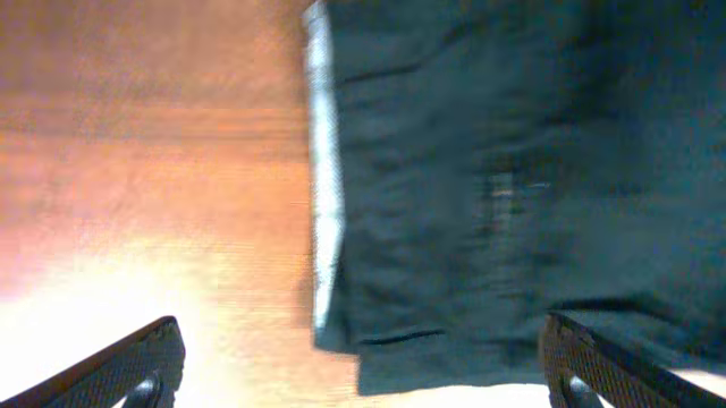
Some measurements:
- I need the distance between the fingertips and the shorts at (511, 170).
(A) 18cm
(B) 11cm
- A
